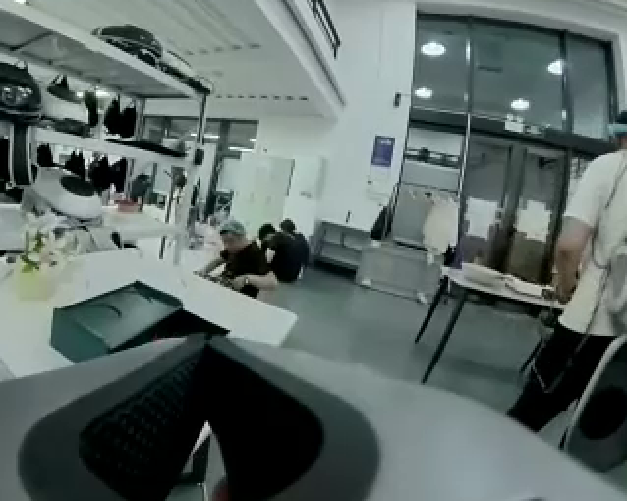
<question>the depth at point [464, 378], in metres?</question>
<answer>That's 2.423 m.</answer>
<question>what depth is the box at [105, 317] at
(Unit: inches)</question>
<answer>Around 17.4 in.</answer>
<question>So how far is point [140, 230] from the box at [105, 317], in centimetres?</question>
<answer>It comes to 113.4 cm.</answer>
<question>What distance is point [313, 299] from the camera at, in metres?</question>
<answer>Depth: 3.454 m.</answer>
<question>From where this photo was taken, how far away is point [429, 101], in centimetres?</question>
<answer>Estimated at 450.1 cm.</answer>
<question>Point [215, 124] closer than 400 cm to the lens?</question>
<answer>no</answer>
